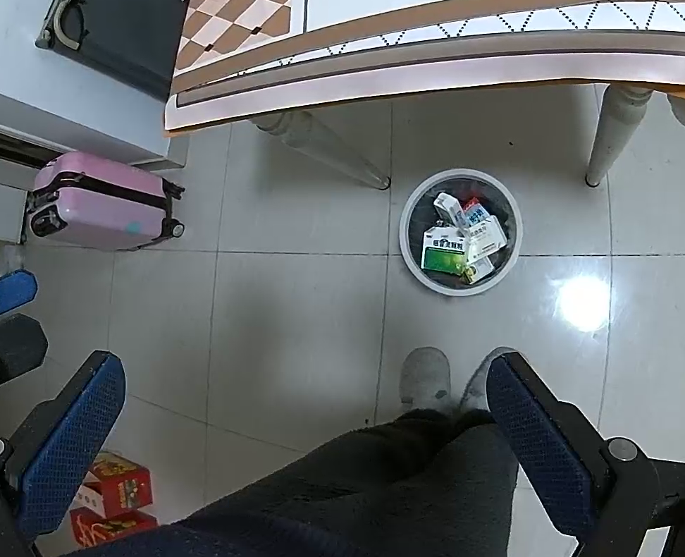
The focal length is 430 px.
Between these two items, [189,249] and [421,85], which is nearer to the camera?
[421,85]

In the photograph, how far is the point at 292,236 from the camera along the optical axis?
126.7 centimetres

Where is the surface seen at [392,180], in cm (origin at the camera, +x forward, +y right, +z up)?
(115.2, 13.7, 26.3)

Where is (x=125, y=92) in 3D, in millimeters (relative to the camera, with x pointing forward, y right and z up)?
(1189, -705, 596)

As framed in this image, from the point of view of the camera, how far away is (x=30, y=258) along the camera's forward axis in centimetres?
199.6

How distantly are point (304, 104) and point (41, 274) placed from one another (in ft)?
7.036

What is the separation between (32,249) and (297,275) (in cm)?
177.9

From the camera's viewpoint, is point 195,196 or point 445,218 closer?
point 445,218

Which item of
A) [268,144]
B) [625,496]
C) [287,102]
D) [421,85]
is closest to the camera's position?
[625,496]

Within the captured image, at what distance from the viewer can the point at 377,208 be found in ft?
3.815

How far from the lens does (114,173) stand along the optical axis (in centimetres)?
119.9

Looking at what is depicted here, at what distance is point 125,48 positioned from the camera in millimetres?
1034

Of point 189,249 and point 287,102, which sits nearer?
point 287,102

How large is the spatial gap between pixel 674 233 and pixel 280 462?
1.271 m

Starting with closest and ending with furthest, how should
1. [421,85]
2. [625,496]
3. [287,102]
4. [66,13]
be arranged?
1. [625,496]
2. [421,85]
3. [287,102]
4. [66,13]

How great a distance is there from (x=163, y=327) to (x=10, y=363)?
1483mm

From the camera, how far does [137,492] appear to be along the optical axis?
144.2cm

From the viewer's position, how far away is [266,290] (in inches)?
50.94

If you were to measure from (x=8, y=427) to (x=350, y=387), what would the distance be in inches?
99.90

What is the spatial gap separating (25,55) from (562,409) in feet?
4.396

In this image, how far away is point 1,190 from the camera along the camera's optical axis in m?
1.879

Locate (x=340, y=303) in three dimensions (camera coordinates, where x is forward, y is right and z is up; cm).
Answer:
(119.4, -0.5, -6.9)

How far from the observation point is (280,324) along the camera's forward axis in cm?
127.0
